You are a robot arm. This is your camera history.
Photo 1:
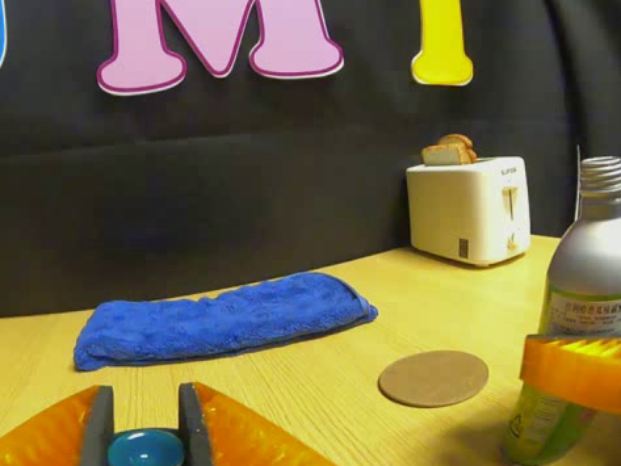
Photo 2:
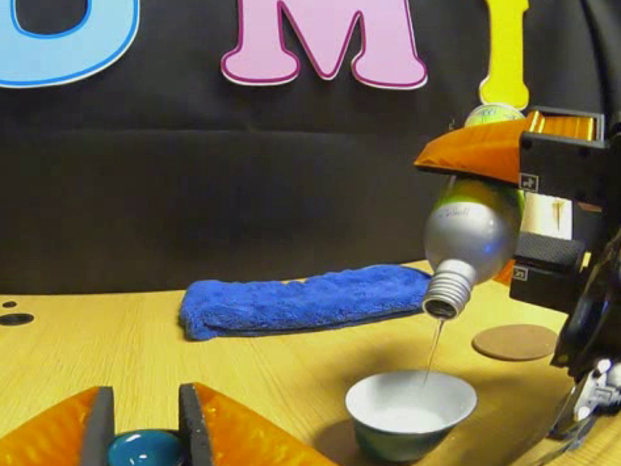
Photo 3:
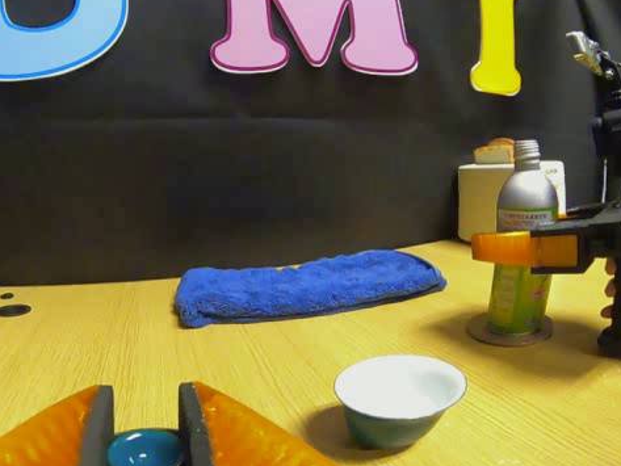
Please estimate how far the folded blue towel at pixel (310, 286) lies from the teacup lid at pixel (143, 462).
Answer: 44.3 cm
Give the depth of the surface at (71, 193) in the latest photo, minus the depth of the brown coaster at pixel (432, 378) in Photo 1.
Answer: 17.3 cm
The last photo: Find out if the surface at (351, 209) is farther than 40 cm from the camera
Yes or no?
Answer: Yes
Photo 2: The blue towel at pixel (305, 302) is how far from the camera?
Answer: 52.2 cm
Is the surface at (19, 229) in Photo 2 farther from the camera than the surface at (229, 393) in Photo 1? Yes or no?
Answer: Yes
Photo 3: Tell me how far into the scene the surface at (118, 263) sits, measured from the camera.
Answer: 58.9 cm
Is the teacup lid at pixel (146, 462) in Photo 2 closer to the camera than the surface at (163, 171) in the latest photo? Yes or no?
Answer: Yes
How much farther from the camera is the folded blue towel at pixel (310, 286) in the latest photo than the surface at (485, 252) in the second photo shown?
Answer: 28.9 cm
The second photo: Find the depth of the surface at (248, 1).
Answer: 52.6 cm
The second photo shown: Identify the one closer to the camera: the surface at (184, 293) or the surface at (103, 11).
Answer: The surface at (103, 11)
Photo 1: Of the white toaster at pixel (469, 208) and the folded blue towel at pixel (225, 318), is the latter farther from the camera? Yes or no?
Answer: No
